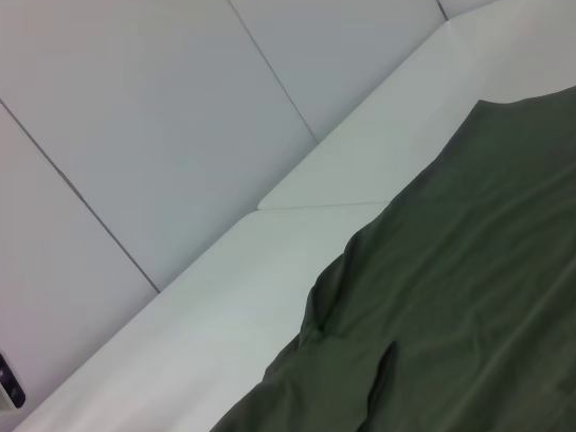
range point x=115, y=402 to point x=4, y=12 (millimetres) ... 541
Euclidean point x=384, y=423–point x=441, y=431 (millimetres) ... 56
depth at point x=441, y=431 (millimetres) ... 409
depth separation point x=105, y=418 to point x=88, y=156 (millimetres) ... 205
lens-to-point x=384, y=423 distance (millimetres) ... 456
